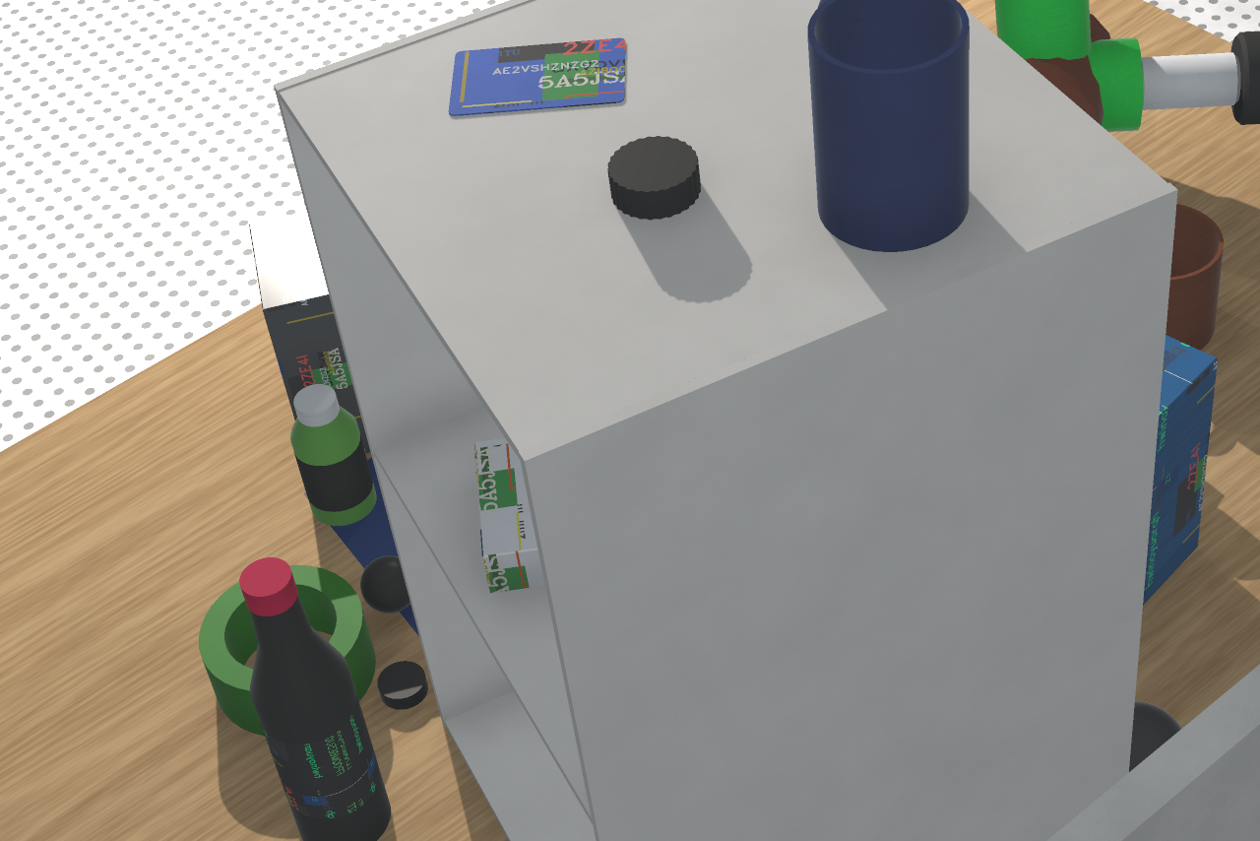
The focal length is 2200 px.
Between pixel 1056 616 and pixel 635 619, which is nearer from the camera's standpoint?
pixel 635 619

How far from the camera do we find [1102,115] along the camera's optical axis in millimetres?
1705

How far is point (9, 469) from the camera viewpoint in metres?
1.678

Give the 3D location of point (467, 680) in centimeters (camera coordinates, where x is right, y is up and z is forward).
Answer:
(-10.6, -17.0, 143.3)

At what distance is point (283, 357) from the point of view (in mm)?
1567

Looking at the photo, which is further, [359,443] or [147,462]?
[147,462]

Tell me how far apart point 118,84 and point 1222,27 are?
154.8 centimetres

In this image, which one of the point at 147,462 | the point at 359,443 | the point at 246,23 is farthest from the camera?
the point at 246,23

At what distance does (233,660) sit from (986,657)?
0.552 metres

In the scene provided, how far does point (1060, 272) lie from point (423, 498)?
42.4 centimetres

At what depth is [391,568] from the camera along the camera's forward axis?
1506 mm

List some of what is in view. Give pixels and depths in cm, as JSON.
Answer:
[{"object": "ball", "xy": [385, 585], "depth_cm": 150.1}, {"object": "bottle", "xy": [311, 715], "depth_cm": 129.1}]

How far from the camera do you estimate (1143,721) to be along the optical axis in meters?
1.319

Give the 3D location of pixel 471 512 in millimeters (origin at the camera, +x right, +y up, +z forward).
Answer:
(-89, -51, 1228)

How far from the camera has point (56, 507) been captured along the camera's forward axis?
164.2 centimetres

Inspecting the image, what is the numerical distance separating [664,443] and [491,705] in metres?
0.573

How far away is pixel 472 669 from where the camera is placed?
1.428 meters

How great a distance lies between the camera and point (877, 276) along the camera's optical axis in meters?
0.948
